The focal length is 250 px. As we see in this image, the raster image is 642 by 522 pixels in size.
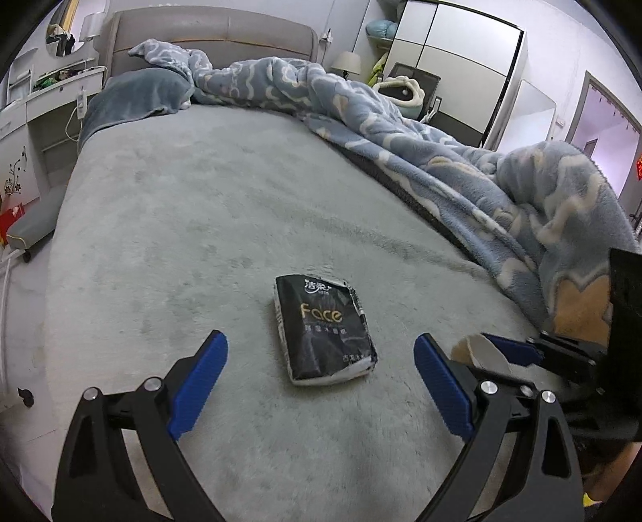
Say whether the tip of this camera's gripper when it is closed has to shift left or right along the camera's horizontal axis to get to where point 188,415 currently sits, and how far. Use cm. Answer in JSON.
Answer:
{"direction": "left", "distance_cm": 4.6}

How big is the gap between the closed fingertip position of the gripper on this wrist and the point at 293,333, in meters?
0.017

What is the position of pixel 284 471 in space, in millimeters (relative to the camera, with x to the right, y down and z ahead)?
(-18, 106, 93)

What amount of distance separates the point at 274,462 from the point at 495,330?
236mm

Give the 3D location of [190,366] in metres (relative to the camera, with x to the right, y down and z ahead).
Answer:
(-0.051, 0.039, 0.082)

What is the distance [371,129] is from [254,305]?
1.409 feet

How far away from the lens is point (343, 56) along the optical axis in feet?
5.211

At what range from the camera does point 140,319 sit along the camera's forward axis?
0.439 ft

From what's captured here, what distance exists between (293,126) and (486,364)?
0.663 metres

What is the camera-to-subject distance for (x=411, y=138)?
0.389 meters

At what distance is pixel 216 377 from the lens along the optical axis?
99 millimetres

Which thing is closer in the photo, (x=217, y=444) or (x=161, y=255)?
(x=217, y=444)

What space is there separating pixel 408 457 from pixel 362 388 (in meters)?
0.057

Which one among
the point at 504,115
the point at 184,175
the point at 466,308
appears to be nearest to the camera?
the point at 466,308

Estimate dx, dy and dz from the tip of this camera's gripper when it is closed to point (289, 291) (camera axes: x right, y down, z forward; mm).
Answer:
(-19, -19, 25)

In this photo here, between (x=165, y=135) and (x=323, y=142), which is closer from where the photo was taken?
(x=165, y=135)

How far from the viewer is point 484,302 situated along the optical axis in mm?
232

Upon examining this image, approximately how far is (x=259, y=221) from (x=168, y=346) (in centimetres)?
15.2

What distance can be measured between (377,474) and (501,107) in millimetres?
2157

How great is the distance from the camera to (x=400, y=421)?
4.98 inches

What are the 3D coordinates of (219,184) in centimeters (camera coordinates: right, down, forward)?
(-12.4, -10.2, 27.8)

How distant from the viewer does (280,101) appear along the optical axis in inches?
26.52

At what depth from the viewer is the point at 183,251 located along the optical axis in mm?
186

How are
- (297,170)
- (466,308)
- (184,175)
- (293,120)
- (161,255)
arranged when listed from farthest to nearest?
(293,120) > (297,170) > (184,175) > (466,308) > (161,255)

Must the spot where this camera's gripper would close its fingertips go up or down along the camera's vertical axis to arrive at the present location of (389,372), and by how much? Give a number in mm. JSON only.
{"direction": "down", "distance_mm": 38}

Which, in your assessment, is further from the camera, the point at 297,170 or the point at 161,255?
the point at 297,170

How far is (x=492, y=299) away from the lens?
0.786ft
